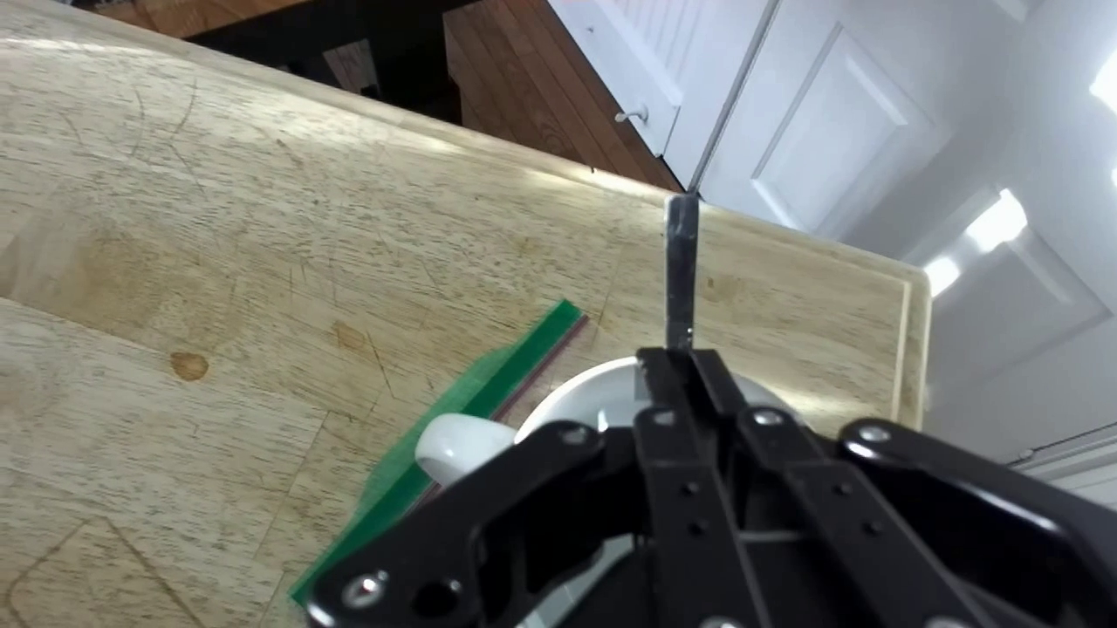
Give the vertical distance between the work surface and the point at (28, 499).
0.0 cm
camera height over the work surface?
27.2 cm
